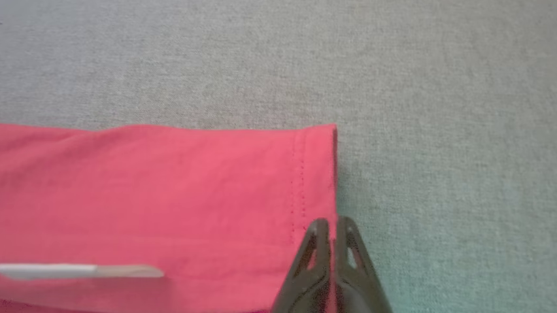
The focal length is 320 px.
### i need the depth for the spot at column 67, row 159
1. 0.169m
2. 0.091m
1

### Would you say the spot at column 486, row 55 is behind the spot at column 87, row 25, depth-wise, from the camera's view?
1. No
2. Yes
1

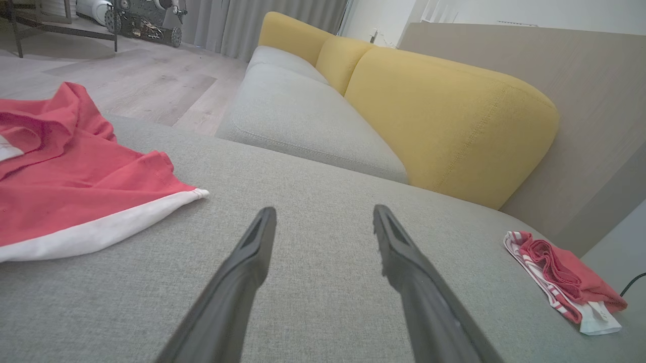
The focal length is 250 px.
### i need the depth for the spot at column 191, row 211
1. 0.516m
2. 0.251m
2

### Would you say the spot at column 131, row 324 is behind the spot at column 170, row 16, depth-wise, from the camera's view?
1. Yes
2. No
2

